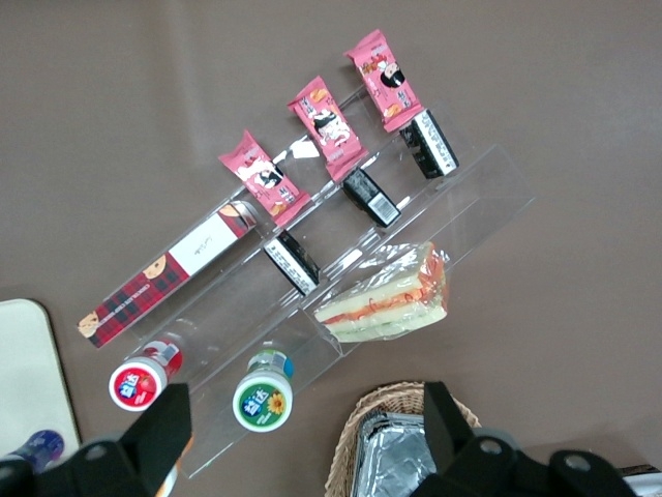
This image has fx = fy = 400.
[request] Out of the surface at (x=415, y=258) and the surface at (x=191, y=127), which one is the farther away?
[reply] The surface at (x=191, y=127), it's more distant.
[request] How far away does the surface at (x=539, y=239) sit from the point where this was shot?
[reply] That's 612 mm.
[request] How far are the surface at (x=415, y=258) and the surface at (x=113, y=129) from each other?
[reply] 460 mm
